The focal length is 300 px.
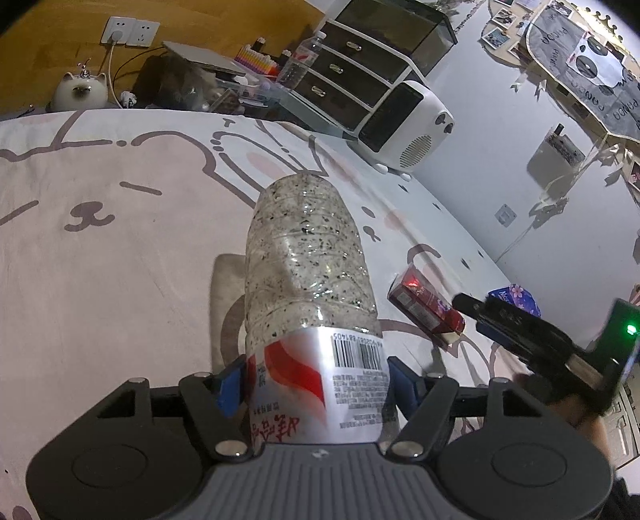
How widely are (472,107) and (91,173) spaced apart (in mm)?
983

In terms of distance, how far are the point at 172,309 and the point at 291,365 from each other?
0.10 metres

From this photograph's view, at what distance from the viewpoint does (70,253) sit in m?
0.13

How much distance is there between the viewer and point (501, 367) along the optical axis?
359mm

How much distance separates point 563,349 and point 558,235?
79.2 cm

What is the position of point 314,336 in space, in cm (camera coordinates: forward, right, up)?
(10.6, -0.2, -1.6)

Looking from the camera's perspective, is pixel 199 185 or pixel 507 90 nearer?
pixel 199 185

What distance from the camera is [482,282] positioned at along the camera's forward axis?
0.58 metres

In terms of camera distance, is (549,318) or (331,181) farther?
(549,318)

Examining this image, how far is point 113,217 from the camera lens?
16.8cm

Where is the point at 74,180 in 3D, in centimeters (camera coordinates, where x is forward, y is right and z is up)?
(16.1, -19.0, 8.7)

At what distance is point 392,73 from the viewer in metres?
0.63

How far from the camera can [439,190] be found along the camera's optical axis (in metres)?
0.87

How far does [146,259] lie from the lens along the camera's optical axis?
0.17 meters

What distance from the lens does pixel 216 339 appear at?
0.16 meters

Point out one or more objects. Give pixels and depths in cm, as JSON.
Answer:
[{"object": "plastic bottle", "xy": [308, 287], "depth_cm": 11.6}]

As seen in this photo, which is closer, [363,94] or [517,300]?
[517,300]

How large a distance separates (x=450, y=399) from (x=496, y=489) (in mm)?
43
